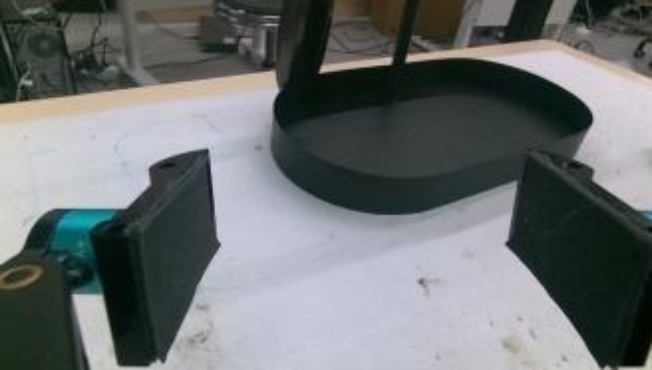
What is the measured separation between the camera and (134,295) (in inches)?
2.79

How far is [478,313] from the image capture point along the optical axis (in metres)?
0.222

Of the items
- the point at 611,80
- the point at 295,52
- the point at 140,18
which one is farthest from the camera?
the point at 140,18

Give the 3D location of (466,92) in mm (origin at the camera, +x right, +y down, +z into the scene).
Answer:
(148, -98, 452)

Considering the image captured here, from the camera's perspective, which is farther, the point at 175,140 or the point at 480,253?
the point at 175,140

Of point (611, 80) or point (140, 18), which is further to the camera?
point (140, 18)

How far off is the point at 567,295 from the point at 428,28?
2.838 metres

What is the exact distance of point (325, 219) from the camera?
10.45 inches

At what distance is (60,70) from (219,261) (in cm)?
146.9

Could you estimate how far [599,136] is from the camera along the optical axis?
433 millimetres

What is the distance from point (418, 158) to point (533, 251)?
0.243 metres

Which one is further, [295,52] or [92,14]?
[92,14]

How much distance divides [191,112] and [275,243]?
166mm

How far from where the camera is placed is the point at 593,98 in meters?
0.524

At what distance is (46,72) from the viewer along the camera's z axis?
4.472 feet

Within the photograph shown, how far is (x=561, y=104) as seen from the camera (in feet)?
1.347

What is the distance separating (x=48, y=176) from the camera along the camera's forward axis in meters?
0.267

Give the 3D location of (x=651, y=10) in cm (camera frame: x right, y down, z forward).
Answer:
(276.7, -148.0, 359.7)

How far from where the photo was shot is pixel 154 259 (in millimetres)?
74

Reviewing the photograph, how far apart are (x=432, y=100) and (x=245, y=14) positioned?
73.5 cm

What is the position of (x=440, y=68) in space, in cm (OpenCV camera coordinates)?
(11.7, -11.9, 43.7)

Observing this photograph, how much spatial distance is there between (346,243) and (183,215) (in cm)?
17.2

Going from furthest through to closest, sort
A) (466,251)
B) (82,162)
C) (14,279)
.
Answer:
(82,162) > (466,251) > (14,279)
